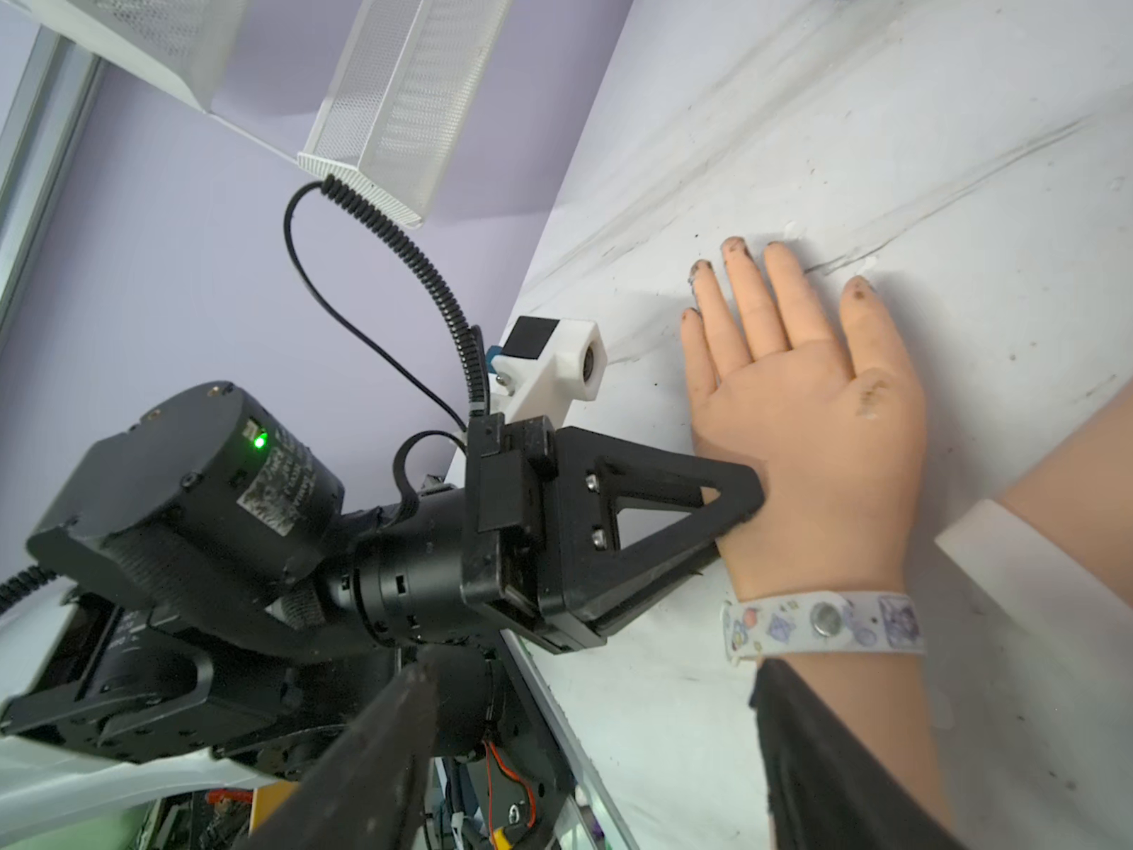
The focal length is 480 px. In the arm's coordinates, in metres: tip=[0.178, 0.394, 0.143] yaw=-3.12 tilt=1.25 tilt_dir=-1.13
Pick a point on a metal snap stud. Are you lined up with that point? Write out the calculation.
Metal snap stud: at (825, 620)
Going straight down, the gripper lands at: (882, 717)
Gap right in the image ~ 0.012 m (measured in the arm's xy plane; from this camera angle, the point appears left of the landing spot)
Gap up in the image ~ 0.021 m
Image right, in the arm's axes = (cos(yaw), sin(yaw)) = (cos(-3.12), sin(-3.12)) = (-1.000, -0.022)
Image up, in the arm's axes = (-sin(yaw), cos(yaw)) = (0.022, -1.000)
Move = gap right * image right + gap up * image up = 0.012 * (-1.000, -0.022) + 0.021 * (0.022, -1.000) = (-0.012, -0.021) m
Target = tip + move = (0.178, 0.394) + (-0.012, -0.021) = (0.166, 0.373) m
Length of the move = sqrt((-0.012)**2 + (-0.021)**2) = 0.024 m
Lined up (within 0.02 m)? 0.024 >= 0.02, so no
